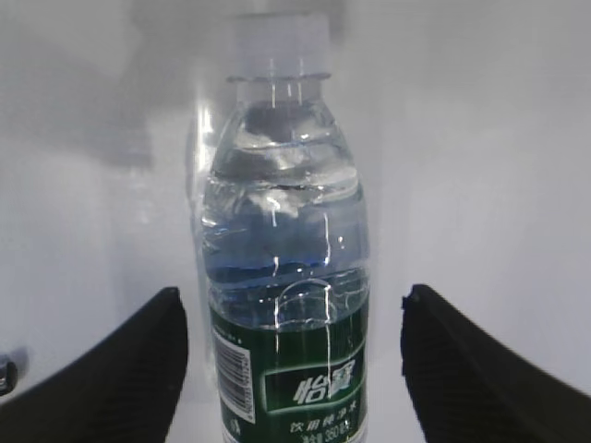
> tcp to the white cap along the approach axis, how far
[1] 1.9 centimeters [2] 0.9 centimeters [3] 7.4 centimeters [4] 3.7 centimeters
4
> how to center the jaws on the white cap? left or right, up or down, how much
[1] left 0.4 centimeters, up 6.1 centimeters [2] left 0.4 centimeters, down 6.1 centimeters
1
